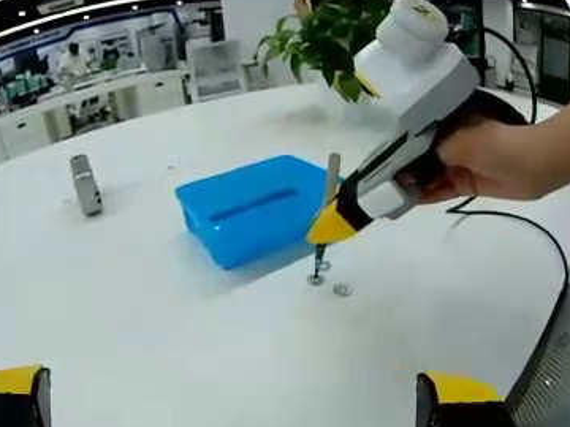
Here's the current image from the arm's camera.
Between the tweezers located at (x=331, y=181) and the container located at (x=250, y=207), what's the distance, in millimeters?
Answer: 181 millimeters
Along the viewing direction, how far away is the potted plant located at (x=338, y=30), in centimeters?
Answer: 62.1 centimeters
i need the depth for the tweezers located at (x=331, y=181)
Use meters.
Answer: 0.264 meters
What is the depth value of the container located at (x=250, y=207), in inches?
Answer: 16.7 inches
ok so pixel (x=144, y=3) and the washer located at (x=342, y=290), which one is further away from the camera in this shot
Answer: pixel (x=144, y=3)
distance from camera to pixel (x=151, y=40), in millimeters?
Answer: 2795 millimeters
